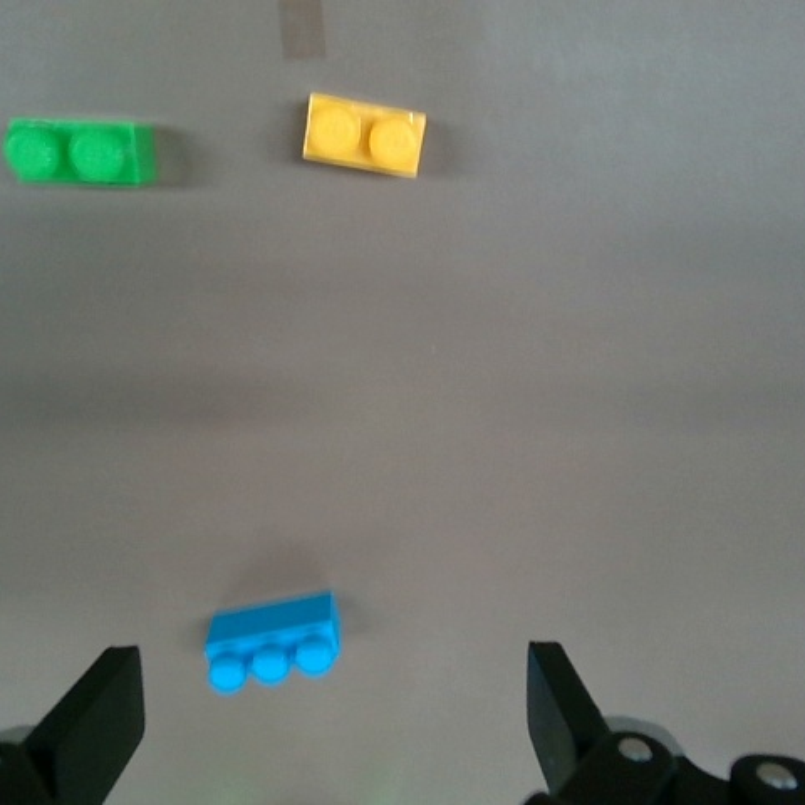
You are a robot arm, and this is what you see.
Seen from the camera, does reaching the blue three-stud brick at (267, 638) from its right put the hand between the green two-stud brick at (47, 151) and the blue three-stud brick at (267, 638)? Format: JSON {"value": "no"}
If the green two-stud brick at (47, 151) were nudged slightly to the right from the camera's view, would the green two-stud brick at (47, 151) and the yellow block at (349, 133) end up further apart or closer together? Format: JSON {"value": "closer together"}
First claim: the green two-stud brick at (47, 151) is nearer the camera than the blue three-stud brick at (267, 638). Second claim: the blue three-stud brick at (267, 638) is nearer the camera than the green two-stud brick at (47, 151). Which is true, the first claim or the second claim? Format: JSON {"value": "the first claim"}
In a top-to-bottom list of what's in the photo, would the yellow block at (349, 133) be placed ahead of the blue three-stud brick at (267, 638)? Format: JSON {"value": "yes"}
With view-space z negative in front of the camera, would the blue three-stud brick at (267, 638) or the green two-stud brick at (47, 151) have a z of greater magnitude? Answer the blue three-stud brick at (267, 638) or the green two-stud brick at (47, 151). Format: JSON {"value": "the blue three-stud brick"}
